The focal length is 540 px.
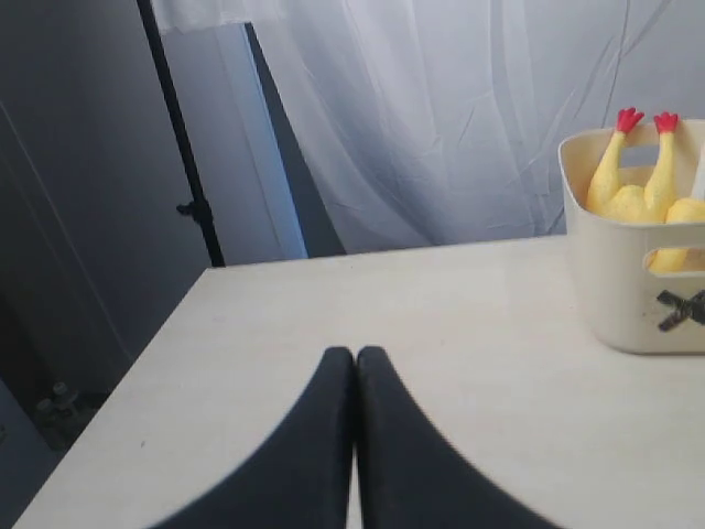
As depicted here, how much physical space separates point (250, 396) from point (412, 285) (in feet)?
0.81

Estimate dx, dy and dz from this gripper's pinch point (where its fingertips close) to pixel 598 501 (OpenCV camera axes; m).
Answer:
(0.181, 0.162, 0.285)

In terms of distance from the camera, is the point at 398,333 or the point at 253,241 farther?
the point at 253,241

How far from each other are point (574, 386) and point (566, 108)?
0.44m

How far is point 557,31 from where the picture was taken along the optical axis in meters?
0.73

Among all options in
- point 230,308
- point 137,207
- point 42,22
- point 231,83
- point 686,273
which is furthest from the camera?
point 137,207

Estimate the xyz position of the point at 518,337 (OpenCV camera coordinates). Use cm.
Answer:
(17.8, 10.5, 57.8)

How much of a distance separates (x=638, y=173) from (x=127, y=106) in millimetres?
977

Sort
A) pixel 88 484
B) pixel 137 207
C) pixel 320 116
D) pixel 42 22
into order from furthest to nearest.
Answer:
pixel 137 207
pixel 42 22
pixel 320 116
pixel 88 484

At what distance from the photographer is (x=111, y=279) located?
146.6 cm

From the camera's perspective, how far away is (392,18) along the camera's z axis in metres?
0.79

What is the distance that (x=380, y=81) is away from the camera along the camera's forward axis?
857 millimetres

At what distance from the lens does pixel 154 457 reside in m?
0.53

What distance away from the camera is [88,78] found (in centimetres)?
114.2

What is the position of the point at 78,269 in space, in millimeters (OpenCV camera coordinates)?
(-737, 82, 1482)

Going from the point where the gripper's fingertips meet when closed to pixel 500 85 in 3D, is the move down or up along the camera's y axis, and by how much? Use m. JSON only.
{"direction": "up", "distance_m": 0.256}

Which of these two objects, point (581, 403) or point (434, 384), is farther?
point (434, 384)

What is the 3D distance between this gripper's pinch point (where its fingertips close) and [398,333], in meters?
0.51

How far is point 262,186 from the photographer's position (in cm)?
113.1

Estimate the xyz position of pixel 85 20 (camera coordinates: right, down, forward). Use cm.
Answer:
(-51.7, -42.6, 106.7)

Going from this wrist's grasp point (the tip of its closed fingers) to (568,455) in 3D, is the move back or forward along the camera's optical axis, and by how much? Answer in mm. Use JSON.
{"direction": "forward", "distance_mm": 324}

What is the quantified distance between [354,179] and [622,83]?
1.527ft

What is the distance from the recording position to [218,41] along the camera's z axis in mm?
988

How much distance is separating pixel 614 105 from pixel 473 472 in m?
0.81

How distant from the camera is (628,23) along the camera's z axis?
27.96 inches

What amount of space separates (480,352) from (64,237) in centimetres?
123.9

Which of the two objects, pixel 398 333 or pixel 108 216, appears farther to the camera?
pixel 108 216
